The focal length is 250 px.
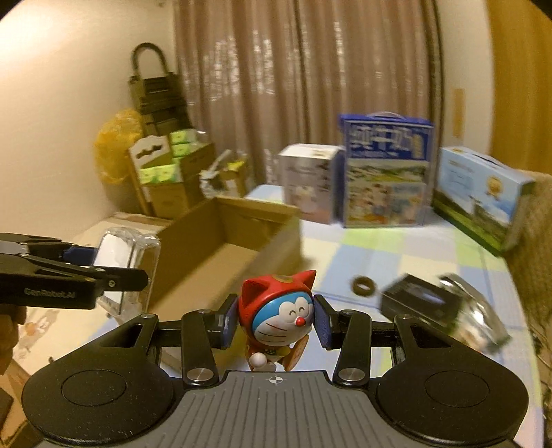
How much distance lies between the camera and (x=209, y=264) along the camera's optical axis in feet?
1.87

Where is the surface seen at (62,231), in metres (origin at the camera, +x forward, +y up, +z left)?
(1.226, 0.043, 1.358)

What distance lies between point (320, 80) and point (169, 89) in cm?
121.1

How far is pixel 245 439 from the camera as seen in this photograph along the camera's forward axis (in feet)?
0.12

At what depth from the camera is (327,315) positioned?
0.10 meters

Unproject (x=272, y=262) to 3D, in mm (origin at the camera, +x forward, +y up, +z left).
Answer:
(416, -39, 5)

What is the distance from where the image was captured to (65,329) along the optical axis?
1.300 ft

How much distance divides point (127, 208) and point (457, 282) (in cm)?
195.6

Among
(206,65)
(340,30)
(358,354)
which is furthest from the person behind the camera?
(206,65)

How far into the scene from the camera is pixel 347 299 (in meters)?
0.45

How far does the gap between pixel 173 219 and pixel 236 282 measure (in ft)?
3.94

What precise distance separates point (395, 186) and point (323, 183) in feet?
0.59

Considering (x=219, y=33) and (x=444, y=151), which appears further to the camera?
(x=219, y=33)

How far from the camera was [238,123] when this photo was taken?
1737 millimetres

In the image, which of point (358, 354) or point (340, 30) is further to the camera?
point (340, 30)

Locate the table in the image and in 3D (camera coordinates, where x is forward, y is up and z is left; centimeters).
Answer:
(397, 248), at (56.0, -2.5, -28.5)

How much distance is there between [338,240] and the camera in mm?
614

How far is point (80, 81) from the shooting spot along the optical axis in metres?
1.06
